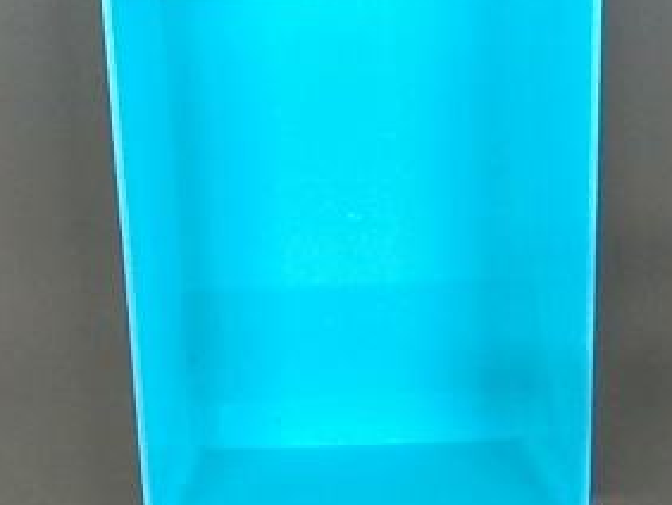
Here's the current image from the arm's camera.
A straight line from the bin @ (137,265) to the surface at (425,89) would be twenty centimetres long.
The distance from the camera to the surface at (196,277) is fifty-seven centimetres.
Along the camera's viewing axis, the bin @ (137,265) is forty-seven centimetres out.
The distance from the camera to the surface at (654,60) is fifty-four centimetres.
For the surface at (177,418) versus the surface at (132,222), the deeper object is the surface at (177,418).
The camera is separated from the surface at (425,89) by fifty-five centimetres.
